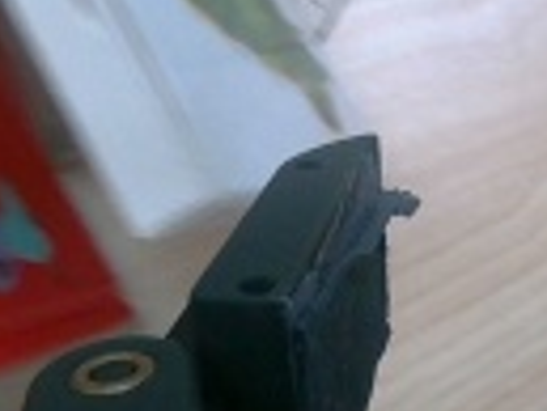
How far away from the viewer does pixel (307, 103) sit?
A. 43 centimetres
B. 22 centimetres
B.
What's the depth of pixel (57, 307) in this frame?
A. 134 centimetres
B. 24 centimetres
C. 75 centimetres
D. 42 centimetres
B.
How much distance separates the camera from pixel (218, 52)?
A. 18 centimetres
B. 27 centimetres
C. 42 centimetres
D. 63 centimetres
A.
